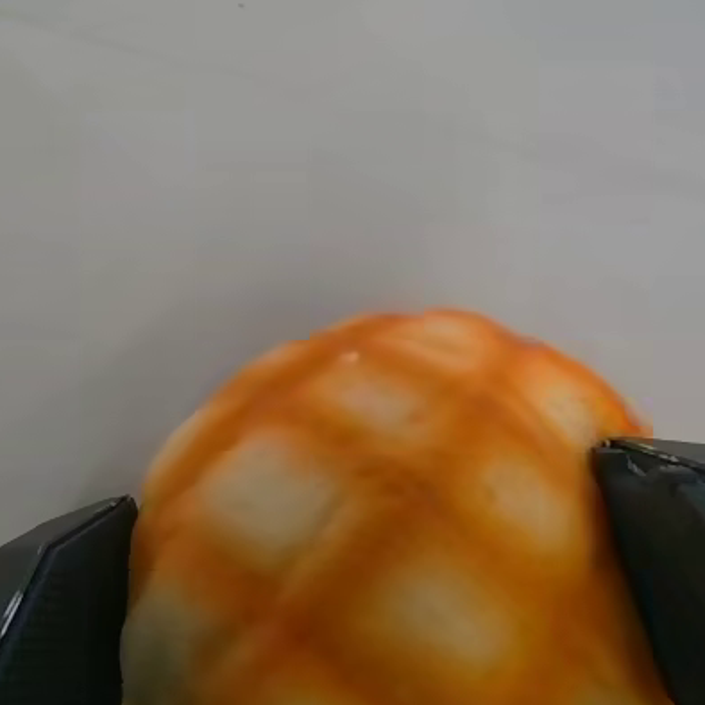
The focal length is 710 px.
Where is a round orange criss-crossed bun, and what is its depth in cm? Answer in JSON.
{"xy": [383, 587], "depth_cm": 7.1}
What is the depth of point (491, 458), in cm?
8.0
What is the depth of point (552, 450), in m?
0.087
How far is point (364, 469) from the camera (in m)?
0.077
